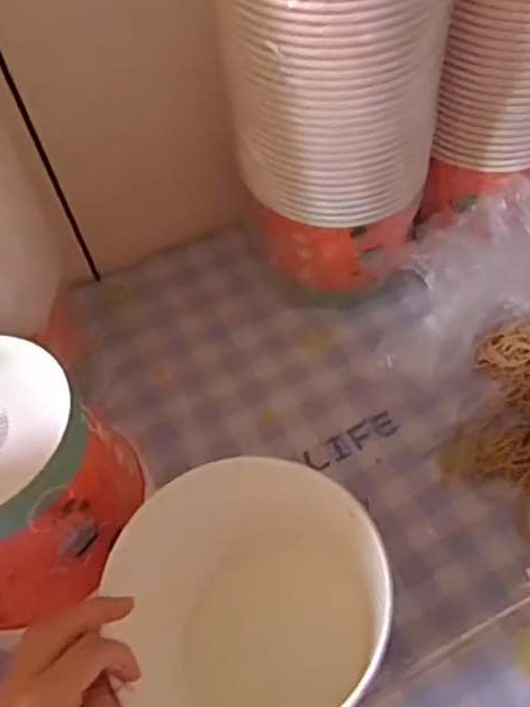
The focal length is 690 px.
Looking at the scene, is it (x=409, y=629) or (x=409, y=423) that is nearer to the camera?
(x=409, y=629)

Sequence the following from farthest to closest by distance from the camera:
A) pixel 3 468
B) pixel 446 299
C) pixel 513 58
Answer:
pixel 446 299
pixel 513 58
pixel 3 468

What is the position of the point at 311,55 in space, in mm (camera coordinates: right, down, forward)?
(32, -198, 446)

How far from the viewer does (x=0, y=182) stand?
1.501 feet

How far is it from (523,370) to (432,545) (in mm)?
171

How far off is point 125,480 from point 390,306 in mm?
313

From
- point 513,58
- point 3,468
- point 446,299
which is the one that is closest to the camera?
point 3,468

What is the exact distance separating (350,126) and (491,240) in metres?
0.197

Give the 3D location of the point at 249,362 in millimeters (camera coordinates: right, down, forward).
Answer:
(-12, 7, 663)

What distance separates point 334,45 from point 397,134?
0.314ft

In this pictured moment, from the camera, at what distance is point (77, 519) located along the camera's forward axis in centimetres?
45.1

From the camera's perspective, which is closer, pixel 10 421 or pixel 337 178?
pixel 10 421

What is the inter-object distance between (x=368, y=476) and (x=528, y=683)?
0.194m

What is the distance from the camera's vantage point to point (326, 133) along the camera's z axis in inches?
19.44

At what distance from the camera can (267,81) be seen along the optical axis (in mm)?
471

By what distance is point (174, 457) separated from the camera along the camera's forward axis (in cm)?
61.6

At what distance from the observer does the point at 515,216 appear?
579mm

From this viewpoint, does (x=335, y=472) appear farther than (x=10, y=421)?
Yes

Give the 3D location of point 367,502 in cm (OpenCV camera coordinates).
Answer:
(8.8, 12.3, 57.8)

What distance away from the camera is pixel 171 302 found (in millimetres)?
730

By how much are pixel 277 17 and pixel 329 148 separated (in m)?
0.106

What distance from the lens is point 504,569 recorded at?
53.2 cm

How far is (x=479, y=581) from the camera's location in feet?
1.740
